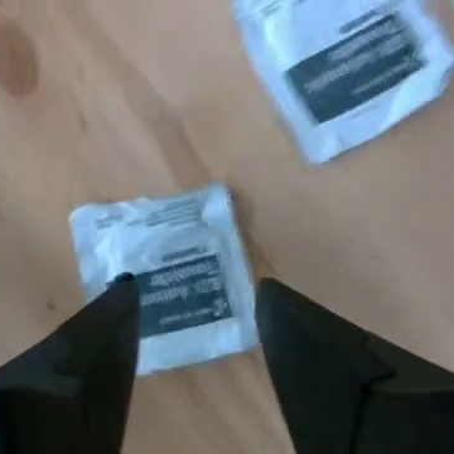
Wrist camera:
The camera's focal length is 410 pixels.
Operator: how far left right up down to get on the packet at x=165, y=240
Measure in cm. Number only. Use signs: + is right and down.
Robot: (-1.2, -1.0)
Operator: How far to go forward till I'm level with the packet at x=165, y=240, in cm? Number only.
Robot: 2.0
